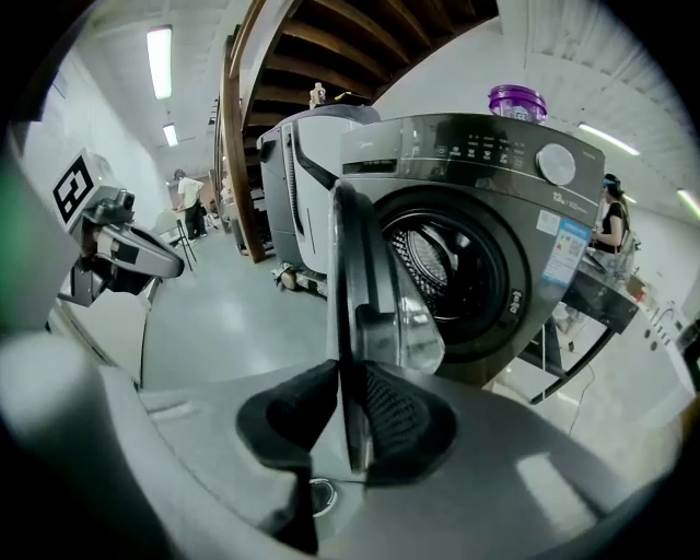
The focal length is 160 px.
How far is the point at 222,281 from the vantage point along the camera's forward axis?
4.509 feet

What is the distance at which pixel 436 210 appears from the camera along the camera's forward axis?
30.0 cm

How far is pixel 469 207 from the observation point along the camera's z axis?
249mm

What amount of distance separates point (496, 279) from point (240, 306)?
1.407 meters

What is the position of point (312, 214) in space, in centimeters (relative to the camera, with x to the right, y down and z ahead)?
(-19.0, -31.6, 74.3)

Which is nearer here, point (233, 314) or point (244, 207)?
point (233, 314)

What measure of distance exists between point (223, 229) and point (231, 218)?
65.33 inches

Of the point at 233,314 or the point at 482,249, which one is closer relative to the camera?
the point at 482,249

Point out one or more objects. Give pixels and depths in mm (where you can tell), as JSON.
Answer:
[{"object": "purple container", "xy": [517, 101]}, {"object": "steel drum", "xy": [445, 267]}, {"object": "dark grey front-loading washing machine", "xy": [482, 154], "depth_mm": 190}]

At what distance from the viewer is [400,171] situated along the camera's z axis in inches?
11.99

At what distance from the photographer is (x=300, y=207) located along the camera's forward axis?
2.464 feet

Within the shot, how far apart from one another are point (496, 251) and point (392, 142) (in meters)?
0.305

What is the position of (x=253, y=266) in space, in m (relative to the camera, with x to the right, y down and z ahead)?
(-1.012, -0.155, 1.541)

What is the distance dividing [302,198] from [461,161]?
26.96 inches

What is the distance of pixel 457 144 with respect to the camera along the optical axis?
209mm

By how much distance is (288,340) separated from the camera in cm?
84.7

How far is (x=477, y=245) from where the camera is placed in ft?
0.913

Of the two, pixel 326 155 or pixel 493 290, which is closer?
pixel 493 290
